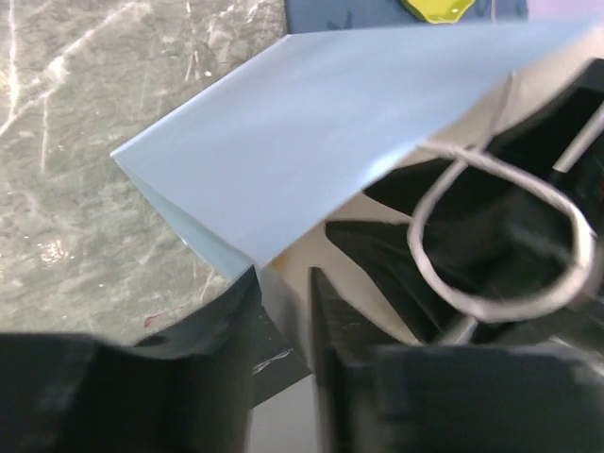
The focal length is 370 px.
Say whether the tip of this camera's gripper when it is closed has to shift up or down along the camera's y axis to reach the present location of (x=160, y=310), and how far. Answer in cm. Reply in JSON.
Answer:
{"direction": "down", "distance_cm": 6.4}

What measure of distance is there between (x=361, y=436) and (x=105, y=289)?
1.114 feet

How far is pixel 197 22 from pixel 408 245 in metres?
0.30

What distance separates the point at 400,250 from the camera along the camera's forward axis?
157 millimetres

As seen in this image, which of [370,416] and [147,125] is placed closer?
[370,416]

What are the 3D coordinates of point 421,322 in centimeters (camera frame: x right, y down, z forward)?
(5.6, 4.3, 17.0)

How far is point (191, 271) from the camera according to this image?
14.86 inches

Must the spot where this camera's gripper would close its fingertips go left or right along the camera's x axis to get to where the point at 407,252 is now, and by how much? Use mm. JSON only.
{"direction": "right", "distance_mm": 51}

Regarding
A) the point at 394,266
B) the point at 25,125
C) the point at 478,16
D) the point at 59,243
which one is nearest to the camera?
the point at 394,266

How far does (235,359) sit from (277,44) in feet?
1.13

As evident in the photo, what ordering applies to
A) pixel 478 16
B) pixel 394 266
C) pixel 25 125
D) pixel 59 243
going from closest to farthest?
pixel 394 266, pixel 25 125, pixel 59 243, pixel 478 16

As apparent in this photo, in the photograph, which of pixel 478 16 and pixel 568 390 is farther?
pixel 478 16

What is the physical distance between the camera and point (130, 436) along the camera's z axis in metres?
0.05

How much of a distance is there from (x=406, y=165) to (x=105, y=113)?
255mm

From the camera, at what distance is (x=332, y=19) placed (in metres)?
0.40

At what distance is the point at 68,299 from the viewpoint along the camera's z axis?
0.32m

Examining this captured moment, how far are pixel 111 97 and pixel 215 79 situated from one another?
0.312ft

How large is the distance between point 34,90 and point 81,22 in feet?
0.21

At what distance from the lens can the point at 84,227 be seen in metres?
0.31

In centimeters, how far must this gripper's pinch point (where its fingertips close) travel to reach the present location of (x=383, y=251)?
4.8

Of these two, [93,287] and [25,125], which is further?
[93,287]

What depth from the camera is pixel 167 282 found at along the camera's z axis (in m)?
0.37

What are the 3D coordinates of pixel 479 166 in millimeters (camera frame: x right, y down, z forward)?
(76, -26, 156)

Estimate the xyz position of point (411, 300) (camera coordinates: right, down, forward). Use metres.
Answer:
(0.051, 0.033, 0.172)

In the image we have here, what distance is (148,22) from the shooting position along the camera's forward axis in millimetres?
310

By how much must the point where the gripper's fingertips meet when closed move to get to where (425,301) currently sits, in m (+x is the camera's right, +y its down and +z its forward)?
(0.060, 0.014, 0.011)

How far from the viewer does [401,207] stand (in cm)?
20.4
